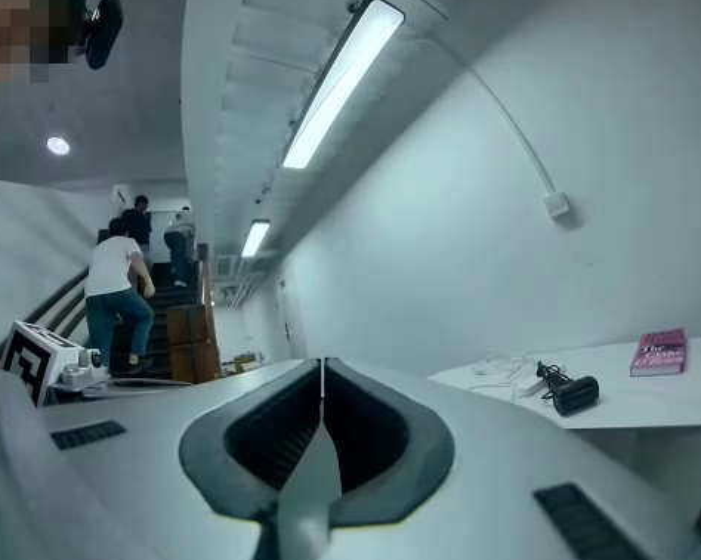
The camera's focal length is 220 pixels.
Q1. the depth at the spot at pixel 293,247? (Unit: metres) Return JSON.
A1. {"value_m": 2.99}

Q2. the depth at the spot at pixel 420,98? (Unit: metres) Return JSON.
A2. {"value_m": 1.09}

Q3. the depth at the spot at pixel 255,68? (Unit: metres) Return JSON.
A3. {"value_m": 0.87}

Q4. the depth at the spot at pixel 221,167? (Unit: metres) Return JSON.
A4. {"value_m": 1.57}

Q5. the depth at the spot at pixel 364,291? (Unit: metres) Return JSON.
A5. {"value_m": 1.85}

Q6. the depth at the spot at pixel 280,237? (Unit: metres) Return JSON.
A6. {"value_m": 3.35}

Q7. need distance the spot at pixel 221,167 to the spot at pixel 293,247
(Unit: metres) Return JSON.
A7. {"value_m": 1.54}

